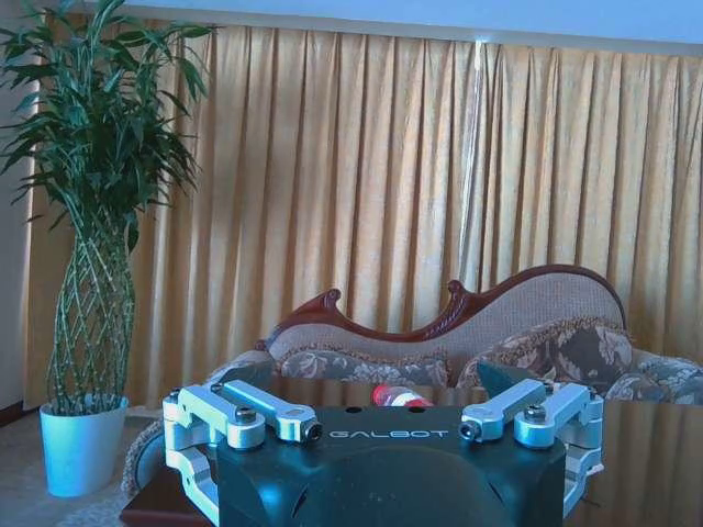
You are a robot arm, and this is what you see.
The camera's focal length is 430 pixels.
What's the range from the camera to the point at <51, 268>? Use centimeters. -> Maybe 249cm.
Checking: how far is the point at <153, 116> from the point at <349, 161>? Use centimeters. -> I get 106cm.
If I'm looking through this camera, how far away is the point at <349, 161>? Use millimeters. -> Roughly 2517mm from the viewpoint.
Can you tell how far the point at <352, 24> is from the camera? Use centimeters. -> Depth: 240cm.
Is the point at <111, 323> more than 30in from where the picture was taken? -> Yes.
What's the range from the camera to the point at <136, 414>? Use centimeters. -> It's roughly 254cm from the lens.
